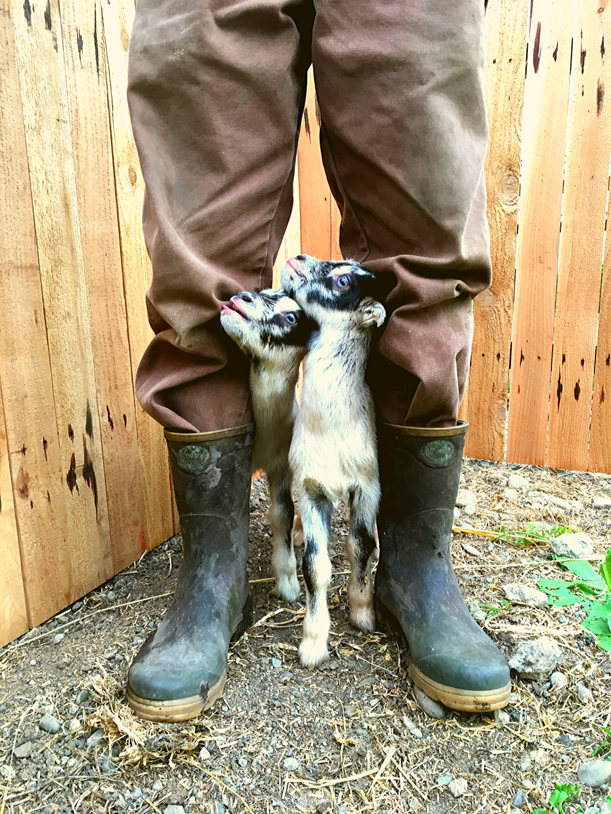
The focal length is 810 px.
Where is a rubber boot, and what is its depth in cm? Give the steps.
Position in the image: (200, 578)
Endpoints: (176, 720), (230, 429)
Size in the image = √((230 - 176)² + (720 - 429)²) = 296 px
Real size ≈ 34.5 cm
Distance from the camera = focal length · real size / size in the image = 810 · 34.5 / 296 = 94.4 cm
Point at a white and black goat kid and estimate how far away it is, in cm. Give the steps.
Position in the image: (336, 437)
Endpoints: (326, 655), (333, 264)
Size in the image = √((333 - 326)² + (655 - 264)²) = 391 px
Real size ≈ 47.3 cm
Distance from the camera = focal length · real size / size in the image = 810 · 47.3 / 391 = 98.0 cm
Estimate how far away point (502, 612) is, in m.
1.025
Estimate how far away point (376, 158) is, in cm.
91.0
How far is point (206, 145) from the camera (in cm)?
91.1
